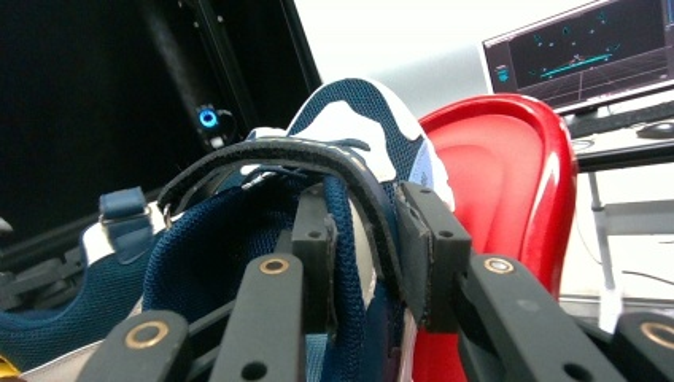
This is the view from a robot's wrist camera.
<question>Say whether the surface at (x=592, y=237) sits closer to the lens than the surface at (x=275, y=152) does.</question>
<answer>No.</answer>
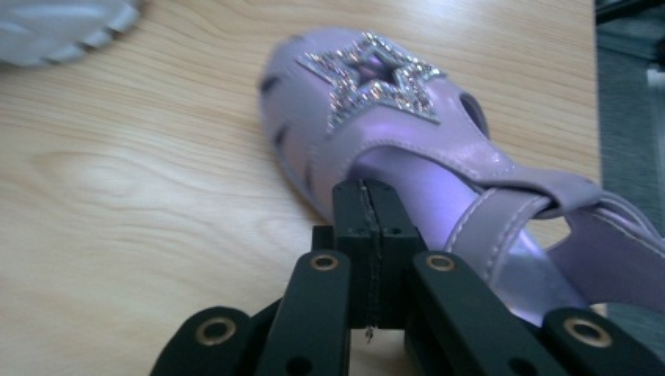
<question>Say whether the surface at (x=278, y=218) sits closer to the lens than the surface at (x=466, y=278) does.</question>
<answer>No.</answer>
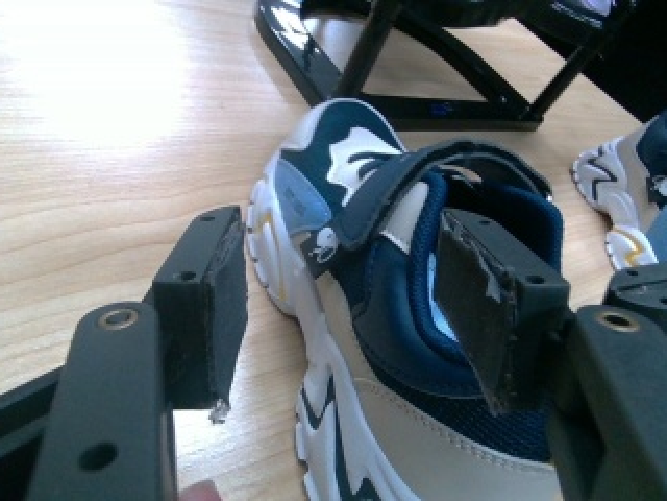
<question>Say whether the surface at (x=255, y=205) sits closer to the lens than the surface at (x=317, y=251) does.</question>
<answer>No.</answer>
